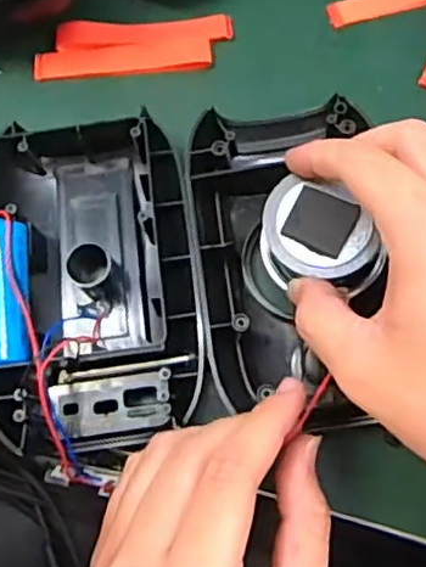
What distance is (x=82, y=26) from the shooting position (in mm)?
396

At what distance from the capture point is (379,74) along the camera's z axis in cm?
38.1

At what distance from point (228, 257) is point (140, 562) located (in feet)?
0.503

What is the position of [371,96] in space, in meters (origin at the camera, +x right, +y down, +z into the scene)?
(0.087, -0.102, 0.377)

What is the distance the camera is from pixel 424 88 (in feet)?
1.241

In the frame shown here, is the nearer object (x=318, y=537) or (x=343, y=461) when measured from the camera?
(x=318, y=537)

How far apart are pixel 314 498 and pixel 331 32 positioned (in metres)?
0.253

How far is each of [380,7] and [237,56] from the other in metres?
0.087

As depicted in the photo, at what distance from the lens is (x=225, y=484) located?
0.790ft

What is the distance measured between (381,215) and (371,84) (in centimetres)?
17.1

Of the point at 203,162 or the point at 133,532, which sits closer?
the point at 133,532

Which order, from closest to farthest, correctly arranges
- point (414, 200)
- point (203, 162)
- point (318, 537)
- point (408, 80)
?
1. point (414, 200)
2. point (318, 537)
3. point (203, 162)
4. point (408, 80)

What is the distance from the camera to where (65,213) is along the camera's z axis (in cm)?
36.3

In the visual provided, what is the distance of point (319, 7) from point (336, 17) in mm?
12

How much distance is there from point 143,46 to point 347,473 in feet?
0.818

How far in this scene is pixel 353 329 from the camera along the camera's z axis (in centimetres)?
24.8

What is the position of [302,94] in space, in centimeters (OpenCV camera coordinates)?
(4.9, -10.3, 37.5)

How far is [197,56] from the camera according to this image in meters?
0.387

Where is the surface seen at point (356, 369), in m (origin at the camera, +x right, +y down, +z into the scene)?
(0.048, 0.029, 0.241)

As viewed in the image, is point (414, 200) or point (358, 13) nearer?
point (414, 200)

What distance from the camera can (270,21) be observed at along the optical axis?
39.3 centimetres

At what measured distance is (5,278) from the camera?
0.323 meters

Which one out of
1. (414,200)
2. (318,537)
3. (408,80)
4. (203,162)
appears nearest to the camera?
(414,200)
